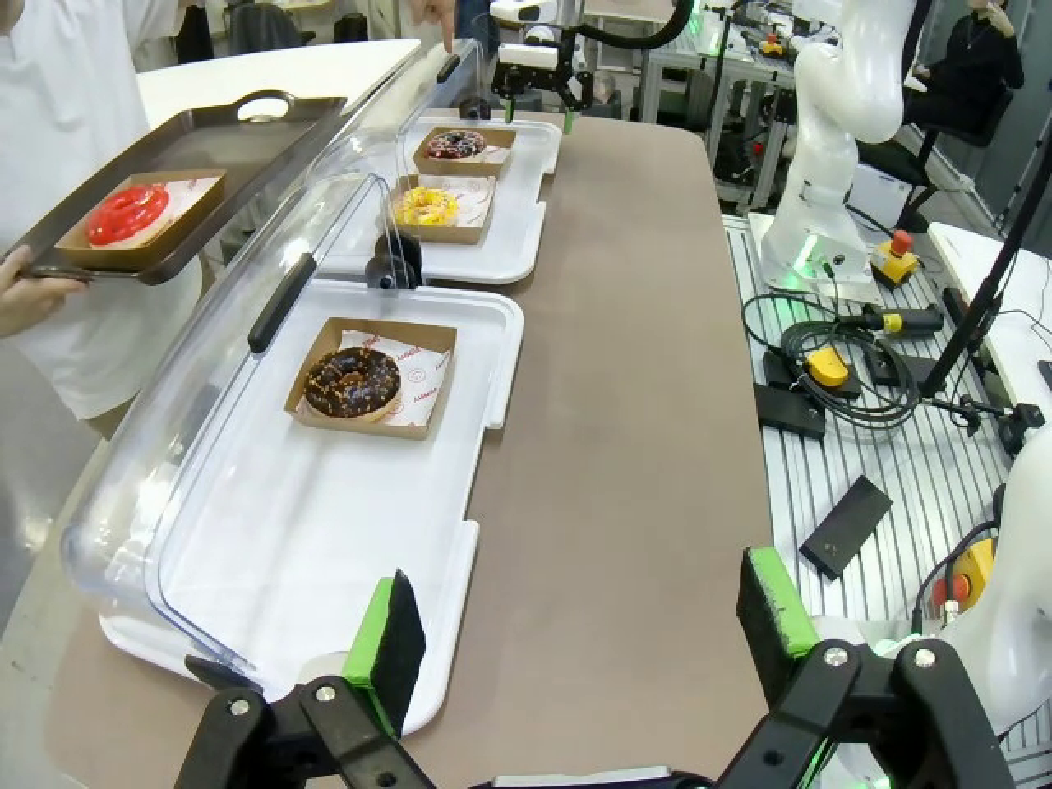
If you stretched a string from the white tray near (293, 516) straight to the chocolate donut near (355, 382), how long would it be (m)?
0.142m.
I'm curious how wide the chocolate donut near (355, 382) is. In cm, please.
9.1cm.
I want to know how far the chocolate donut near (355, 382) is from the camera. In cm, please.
55.1cm.
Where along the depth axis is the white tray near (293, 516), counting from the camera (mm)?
484mm.
